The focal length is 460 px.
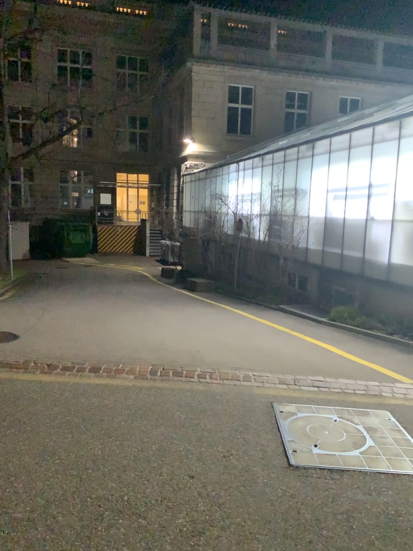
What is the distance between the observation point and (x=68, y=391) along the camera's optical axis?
424 centimetres

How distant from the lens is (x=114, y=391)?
432 cm

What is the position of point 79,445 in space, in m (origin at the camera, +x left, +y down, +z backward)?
(0.91, 1.27, -3.30)

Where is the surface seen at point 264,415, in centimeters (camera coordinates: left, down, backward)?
(-52, 128, -400)

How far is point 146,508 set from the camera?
2.65m

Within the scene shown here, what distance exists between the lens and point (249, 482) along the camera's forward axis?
297 cm

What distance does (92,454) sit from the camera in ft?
10.5

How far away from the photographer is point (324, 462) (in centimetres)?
324

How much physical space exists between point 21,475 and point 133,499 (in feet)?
2.47

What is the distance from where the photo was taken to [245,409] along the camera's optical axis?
4121mm

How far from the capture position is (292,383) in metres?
4.77

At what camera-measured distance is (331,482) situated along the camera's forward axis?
3016 millimetres

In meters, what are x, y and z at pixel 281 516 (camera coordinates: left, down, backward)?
(-0.44, 1.43, -2.65)

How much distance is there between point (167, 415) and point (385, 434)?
1.80 m
